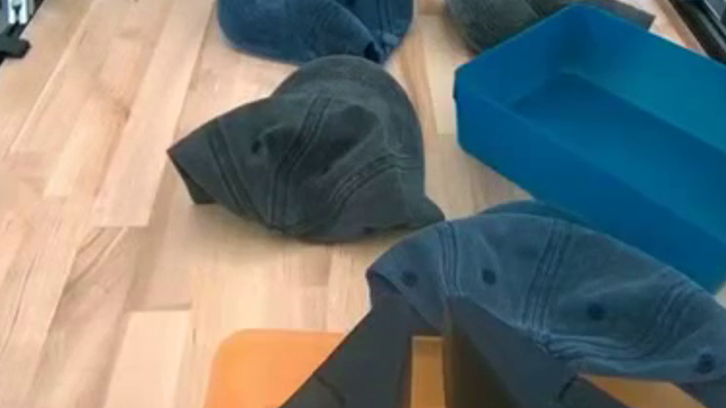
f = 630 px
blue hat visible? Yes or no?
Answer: Yes
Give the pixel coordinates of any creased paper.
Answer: I'd need a view that shows the creased paper, and this one doesn't.
